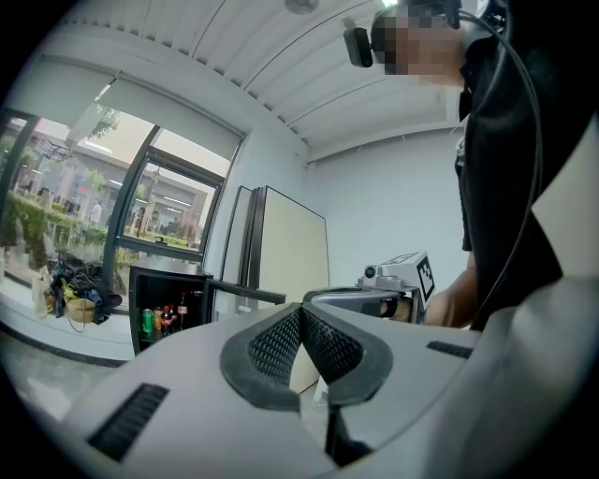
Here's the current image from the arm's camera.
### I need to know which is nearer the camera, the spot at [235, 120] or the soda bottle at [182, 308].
In the depth comparison of the spot at [235, 120] and the soda bottle at [182, 308], the closer one is the soda bottle at [182, 308].

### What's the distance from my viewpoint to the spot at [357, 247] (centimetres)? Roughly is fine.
The z-distance from the camera to the spot at [357, 247] is 146 cm.

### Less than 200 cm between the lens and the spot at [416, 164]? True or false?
True.

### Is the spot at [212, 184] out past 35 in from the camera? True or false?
True.

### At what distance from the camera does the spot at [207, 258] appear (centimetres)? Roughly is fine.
Seen from the camera, the spot at [207, 258] lies at a depth of 124 cm.

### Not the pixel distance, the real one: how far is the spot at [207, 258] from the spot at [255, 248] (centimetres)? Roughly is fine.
The Euclidean distance from the spot at [207, 258] to the spot at [255, 248] measures 63 cm.

